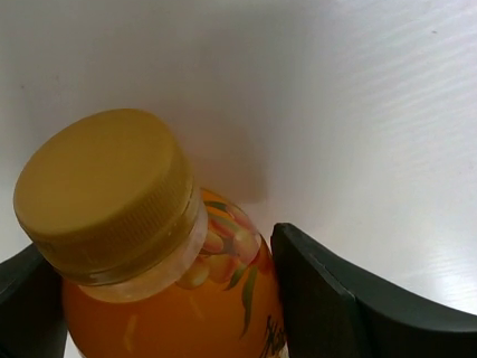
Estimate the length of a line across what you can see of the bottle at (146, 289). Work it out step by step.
Physical span ~ 5.6 cm
Opposite edges: (68, 325), (261, 237)
Span in the image = sqrt((261 - 68)**2 + (325 - 237)**2) = 212 px
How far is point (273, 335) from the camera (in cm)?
11.7
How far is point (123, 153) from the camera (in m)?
0.10
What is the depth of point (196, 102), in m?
0.12
